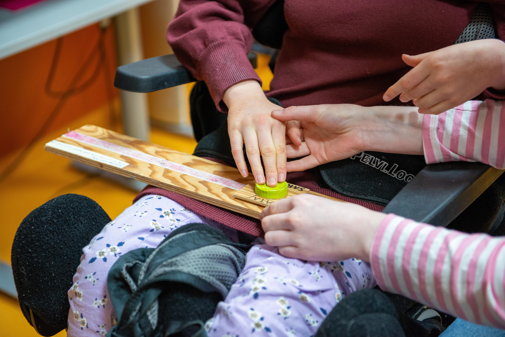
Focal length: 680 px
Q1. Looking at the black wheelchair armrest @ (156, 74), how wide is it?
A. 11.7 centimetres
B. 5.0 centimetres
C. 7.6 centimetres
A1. B.

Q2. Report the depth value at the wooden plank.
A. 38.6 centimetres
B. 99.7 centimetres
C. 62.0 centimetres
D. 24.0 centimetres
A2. B.

